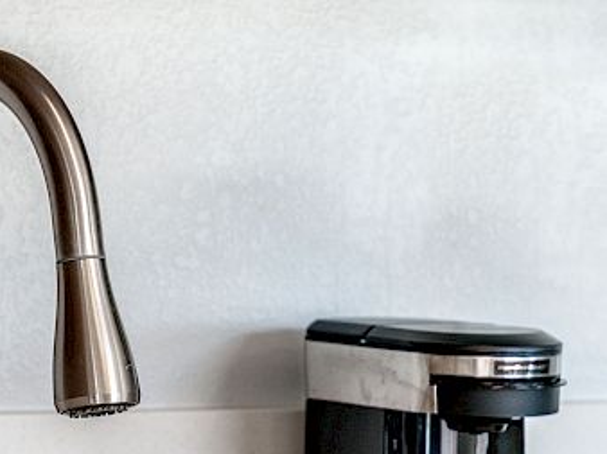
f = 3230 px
Operator: What's the z-distance of the stainless steel faucet at pixel column 78, row 372 from the camera?
Robot: 196 cm.
Operator: If you stretched a string from the stainless steel faucet at pixel column 78, row 372 straight to the coffee maker lid at pixel column 435, row 336, how long would it be?
Robot: 30 cm.
Operator: What distance separates the point at column 464, row 173 from the camera?
Robot: 235 cm.
Operator: From where this photo was taken, how far away is the coffee maker lid at pixel column 435, row 336?
Robot: 215 cm.
